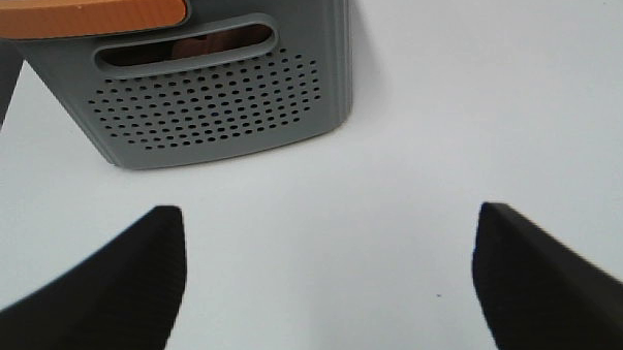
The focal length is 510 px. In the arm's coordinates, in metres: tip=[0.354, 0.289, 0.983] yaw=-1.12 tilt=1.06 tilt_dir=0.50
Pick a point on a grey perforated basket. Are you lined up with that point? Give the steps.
Grey perforated basket: at (228, 98)
Spot straight below the gripper: below the image
Gap right in the image ~ -0.085 m
Gap up in the image ~ 0.198 m
Image right, in the arm's axes = (cos(yaw), sin(yaw)) = (cos(-1.12), sin(-1.12)) = (0.436, -0.900)
Image up, in the arm's axes = (-sin(yaw), cos(yaw)) = (0.900, 0.436)
Move = gap right * image right + gap up * image up = -0.085 * (0.436, -0.900) + 0.198 * (0.900, 0.436) = (0.141, 0.163) m
New position = tip + move = (0.354, 0.289) + (0.141, 0.163) = (0.495, 0.452) m
Distance to move = sqrt(0.141**2 + 0.163**2) = 0.216 m
Lined up (within 0.02 m)? 0.216 >= 0.02, so no
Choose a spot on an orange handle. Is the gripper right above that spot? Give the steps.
Orange handle: at (94, 11)
Spot straight below the gripper: below the image
Gap right in the image ~ -0.141 m
Gap up in the image ~ 0.182 m
Image right, in the arm's axes = (cos(yaw), sin(yaw)) = (cos(-1.12), sin(-1.12)) = (0.436, -0.900)
Image up, in the arm's axes = (-sin(yaw), cos(yaw)) = (0.900, 0.436)
Move = gap right * image right + gap up * image up = -0.141 * (0.436, -0.900) + 0.182 * (0.900, 0.436) = (0.102, 0.206) m
New position = tip + move = (0.354, 0.289) + (0.102, 0.206) = (0.456, 0.495) m
Distance to move = sqrt(0.102**2 + 0.206**2) = 0.230 m
Lined up (within 0.02 m)? 0.230 >= 0.02, so no
